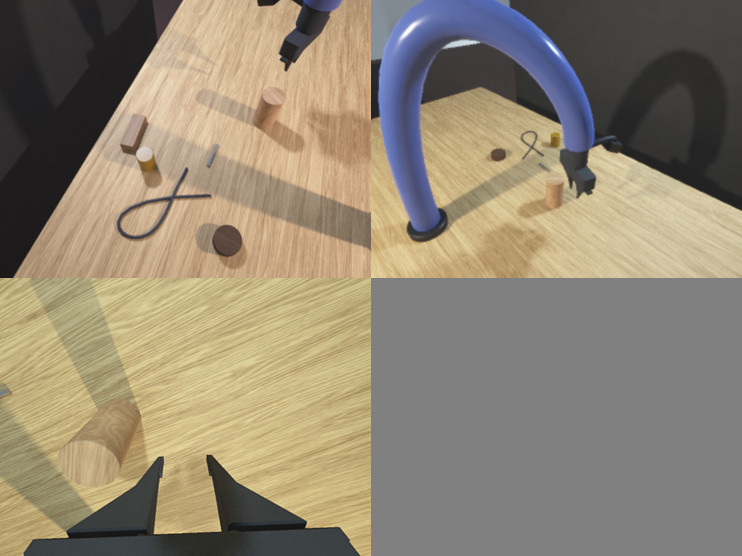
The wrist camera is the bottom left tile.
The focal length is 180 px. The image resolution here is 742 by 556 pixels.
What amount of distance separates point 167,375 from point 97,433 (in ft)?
0.32

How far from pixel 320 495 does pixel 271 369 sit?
0.773 feet

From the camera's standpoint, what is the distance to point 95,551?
0.06 metres

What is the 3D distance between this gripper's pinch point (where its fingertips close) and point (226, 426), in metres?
0.12

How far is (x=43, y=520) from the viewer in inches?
11.92

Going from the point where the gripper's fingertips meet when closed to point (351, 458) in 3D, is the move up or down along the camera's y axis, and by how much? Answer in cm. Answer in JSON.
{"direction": "down", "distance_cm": 3.1}

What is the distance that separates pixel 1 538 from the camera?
32.0 cm

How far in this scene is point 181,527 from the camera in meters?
0.32

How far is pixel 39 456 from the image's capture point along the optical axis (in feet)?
0.81

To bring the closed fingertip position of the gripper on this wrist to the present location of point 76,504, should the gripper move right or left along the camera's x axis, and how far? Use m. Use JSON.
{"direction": "left", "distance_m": 0.171}

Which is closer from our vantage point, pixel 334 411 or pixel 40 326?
pixel 40 326

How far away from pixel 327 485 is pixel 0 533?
54.6 cm

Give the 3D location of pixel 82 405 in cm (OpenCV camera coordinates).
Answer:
(-12.2, -1.3, 21.7)

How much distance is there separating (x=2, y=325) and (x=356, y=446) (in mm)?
443

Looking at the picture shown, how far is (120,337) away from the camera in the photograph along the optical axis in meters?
0.19

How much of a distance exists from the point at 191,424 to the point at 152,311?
0.431 ft

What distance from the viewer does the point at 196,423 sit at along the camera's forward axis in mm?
232

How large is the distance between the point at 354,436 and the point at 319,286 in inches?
7.72

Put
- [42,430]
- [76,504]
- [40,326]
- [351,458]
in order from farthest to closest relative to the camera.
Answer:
[76,504] > [351,458] > [42,430] > [40,326]

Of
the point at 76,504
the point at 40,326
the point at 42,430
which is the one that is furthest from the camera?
the point at 76,504

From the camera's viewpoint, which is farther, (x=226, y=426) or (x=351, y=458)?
(x=351, y=458)

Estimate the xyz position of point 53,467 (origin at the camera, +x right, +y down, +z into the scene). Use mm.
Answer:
(-184, 71, 256)

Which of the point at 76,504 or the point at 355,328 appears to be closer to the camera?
the point at 355,328

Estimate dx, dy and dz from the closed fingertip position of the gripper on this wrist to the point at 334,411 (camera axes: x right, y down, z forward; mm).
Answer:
(188, -35, 104)

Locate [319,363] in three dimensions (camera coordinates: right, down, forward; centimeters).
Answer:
(14.9, -6.0, 20.3)

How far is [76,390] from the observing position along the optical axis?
8.23 inches

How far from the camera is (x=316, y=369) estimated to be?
20.6 cm
